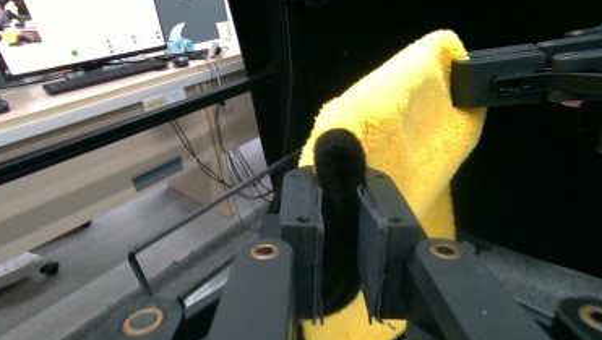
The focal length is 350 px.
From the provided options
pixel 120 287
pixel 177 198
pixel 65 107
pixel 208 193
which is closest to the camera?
pixel 65 107

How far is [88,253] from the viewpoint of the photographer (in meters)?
1.598

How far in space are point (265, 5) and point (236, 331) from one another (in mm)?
1336

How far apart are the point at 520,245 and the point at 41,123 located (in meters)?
1.600

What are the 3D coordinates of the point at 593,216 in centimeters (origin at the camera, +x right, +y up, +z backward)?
(85.7, -13.6, -102.8)

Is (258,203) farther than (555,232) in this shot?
Yes

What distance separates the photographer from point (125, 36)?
146.2cm

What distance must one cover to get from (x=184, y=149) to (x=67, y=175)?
43.4 cm

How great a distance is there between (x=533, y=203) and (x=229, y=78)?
4.063ft

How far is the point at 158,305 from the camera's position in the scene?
0.193 ft

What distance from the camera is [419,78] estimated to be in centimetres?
16.3

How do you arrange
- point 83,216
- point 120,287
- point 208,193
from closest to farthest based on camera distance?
1. point 83,216
2. point 120,287
3. point 208,193

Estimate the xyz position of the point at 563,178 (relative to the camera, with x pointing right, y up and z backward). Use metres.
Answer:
(0.770, -0.026, -1.028)

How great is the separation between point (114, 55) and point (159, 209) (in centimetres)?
79.6

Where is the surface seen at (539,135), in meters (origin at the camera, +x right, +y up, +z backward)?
(0.686, 0.100, -1.012)

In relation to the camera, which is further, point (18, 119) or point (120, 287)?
point (120, 287)

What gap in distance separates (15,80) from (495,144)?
1.695 metres

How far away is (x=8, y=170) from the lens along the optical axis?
30.30 inches

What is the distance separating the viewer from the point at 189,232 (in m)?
1.660

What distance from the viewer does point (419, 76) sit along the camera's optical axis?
163 mm

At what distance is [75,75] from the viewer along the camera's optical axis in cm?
137.5

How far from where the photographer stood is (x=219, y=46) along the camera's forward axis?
1.654m

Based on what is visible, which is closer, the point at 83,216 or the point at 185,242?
the point at 83,216
